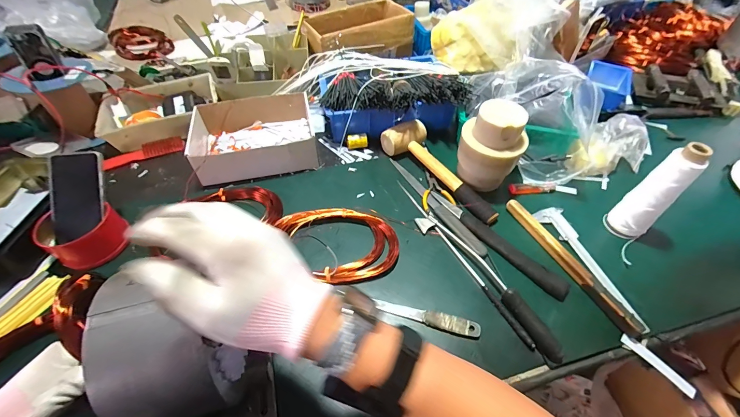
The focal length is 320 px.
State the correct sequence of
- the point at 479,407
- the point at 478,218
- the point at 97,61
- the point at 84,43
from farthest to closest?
the point at 84,43 → the point at 97,61 → the point at 478,218 → the point at 479,407

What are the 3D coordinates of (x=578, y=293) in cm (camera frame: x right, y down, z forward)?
(32.0, 13.1, 49.4)

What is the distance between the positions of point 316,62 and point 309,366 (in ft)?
2.24

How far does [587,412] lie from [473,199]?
703 mm

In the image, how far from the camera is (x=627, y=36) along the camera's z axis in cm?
105.6

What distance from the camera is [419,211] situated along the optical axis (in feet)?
1.96

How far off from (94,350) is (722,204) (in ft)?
3.32

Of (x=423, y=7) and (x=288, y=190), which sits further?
(x=423, y=7)

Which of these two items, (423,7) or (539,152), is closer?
(539,152)

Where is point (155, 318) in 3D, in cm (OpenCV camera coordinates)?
(-18.1, 9.3, 27.1)

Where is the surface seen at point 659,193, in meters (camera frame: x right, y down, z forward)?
(0.447, -0.024, 0.498)

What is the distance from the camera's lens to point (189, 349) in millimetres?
285

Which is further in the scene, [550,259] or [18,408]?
[550,259]

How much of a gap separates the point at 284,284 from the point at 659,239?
25.05 inches

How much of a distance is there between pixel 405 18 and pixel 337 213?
0.63 m

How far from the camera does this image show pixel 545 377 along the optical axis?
1.414 feet

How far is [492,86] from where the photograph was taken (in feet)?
2.16

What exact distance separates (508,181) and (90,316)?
64.9cm

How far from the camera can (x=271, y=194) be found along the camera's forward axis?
597 mm

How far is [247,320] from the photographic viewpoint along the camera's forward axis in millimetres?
219

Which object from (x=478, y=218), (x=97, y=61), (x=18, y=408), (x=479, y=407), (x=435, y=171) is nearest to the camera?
(x=479, y=407)

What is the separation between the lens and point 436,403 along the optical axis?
0.765 ft

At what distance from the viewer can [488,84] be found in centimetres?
66.8
